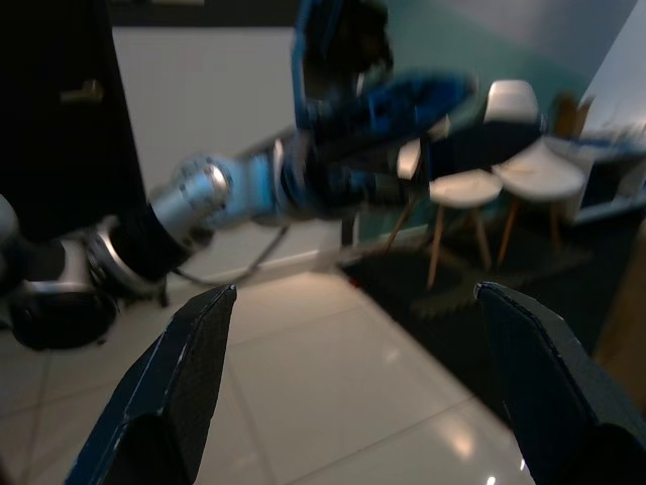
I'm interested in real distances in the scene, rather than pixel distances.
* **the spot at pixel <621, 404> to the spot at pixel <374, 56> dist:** 208 millimeters
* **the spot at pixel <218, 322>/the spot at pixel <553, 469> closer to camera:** the spot at pixel <553, 469>
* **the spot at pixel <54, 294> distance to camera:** 280 millimeters
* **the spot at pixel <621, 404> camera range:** 66 millimeters
